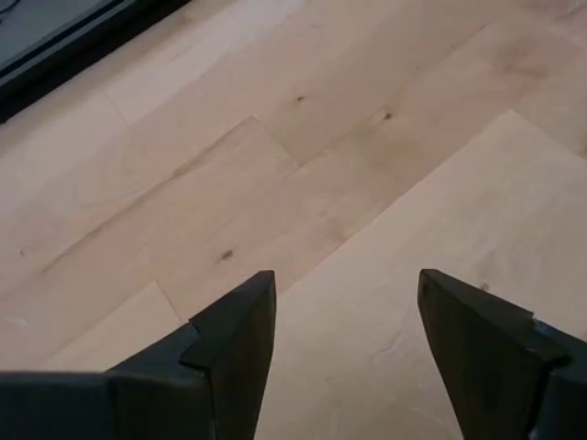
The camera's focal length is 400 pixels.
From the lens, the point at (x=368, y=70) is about 22.8 centimeters away.
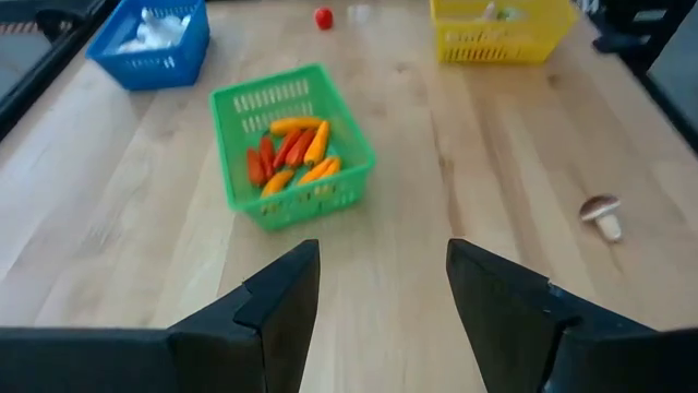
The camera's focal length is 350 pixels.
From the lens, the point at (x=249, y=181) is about 32.3 centimeters away.
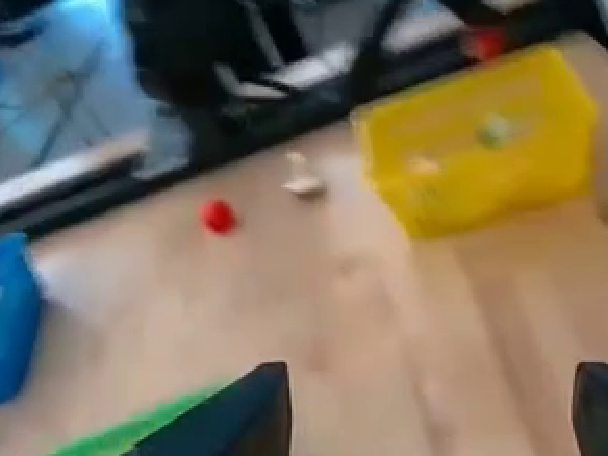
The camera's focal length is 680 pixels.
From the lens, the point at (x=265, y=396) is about 9.1 centimeters away.
